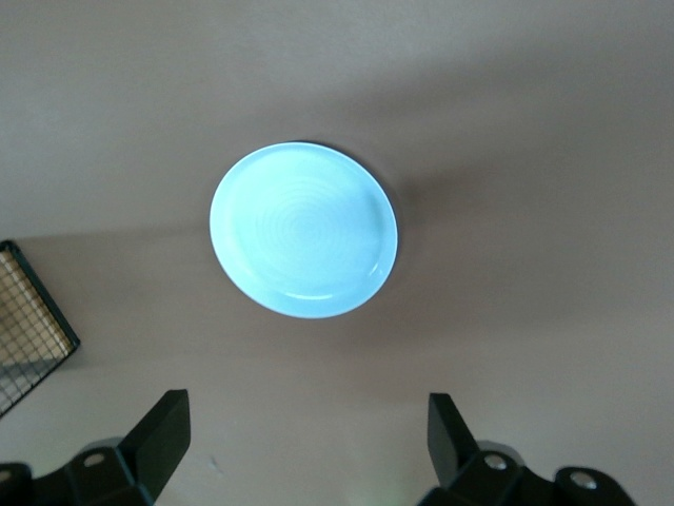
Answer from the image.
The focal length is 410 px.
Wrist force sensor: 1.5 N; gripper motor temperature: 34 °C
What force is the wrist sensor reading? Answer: 1.5 N
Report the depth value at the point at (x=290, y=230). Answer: That's 417 mm.
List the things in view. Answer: plate, wire basket, two gripper fingers
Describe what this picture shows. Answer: A gripper's two black fingers reach in from the bottom of the view over a plain grayish surface with a round light blue plate on it and part of a wire basket at the left.
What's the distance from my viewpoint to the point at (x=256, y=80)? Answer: I'd say 357 mm.
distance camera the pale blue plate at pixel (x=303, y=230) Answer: That's 415 mm.
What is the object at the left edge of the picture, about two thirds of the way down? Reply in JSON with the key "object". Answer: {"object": "black wire basket with a tan lining"}
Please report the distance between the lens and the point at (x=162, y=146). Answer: Somewhere near 396 mm.
